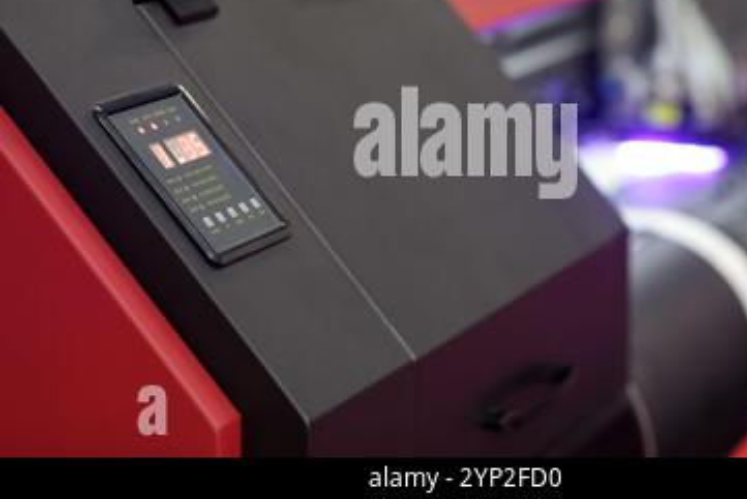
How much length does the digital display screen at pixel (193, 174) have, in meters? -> 0.139 meters
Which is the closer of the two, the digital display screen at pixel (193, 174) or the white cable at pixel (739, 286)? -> The digital display screen
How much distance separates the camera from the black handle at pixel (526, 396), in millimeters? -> 1645 millimeters
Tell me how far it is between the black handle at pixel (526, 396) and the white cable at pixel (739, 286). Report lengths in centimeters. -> 60.7 centimeters
